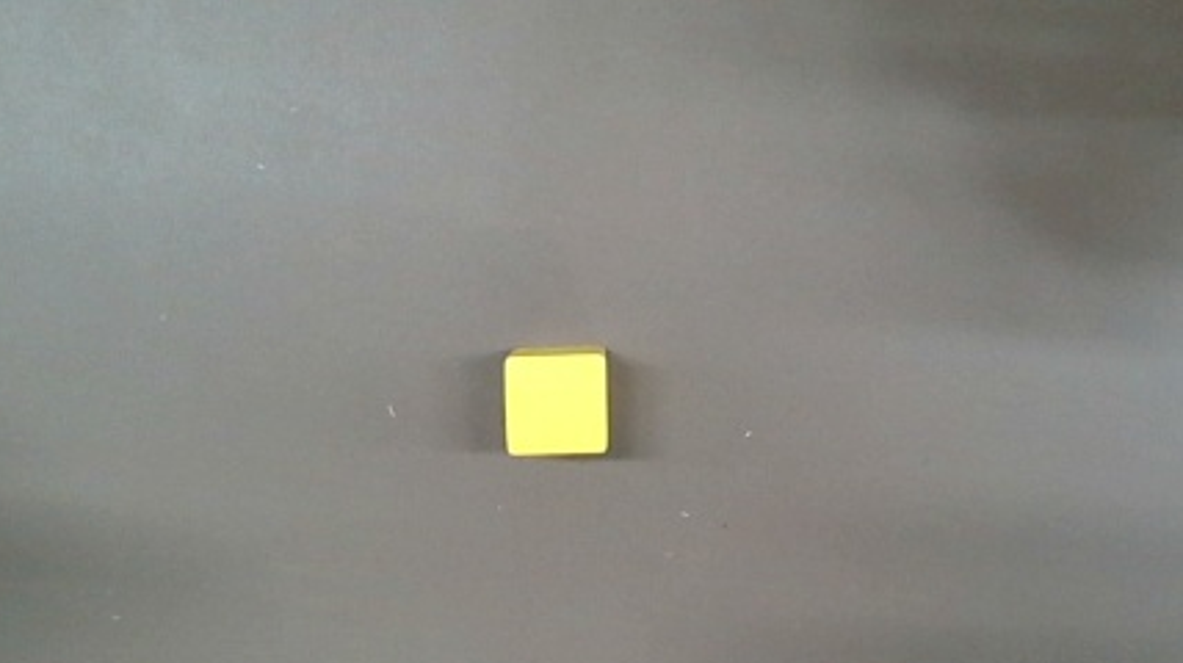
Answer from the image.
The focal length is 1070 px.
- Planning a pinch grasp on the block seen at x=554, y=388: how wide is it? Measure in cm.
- The estimated width of the block seen at x=554, y=388 is 5.0 centimeters.
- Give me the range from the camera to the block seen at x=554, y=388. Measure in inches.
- The camera sees the block seen at x=554, y=388 at a depth of 20.7 inches.
